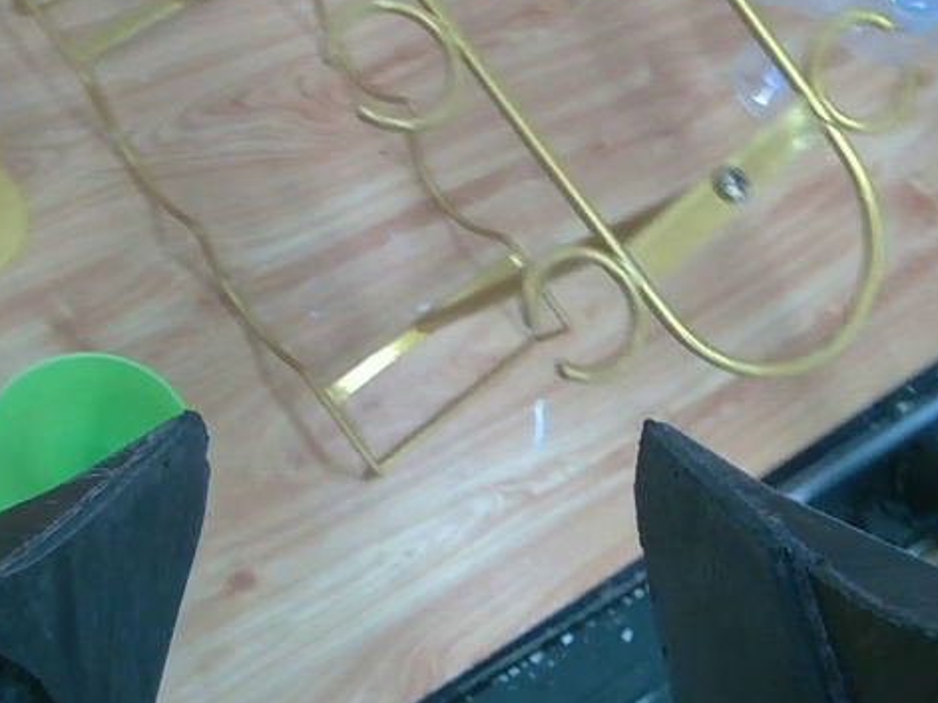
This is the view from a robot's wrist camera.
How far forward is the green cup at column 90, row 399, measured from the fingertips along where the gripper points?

11.3 centimetres

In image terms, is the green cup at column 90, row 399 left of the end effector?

Yes

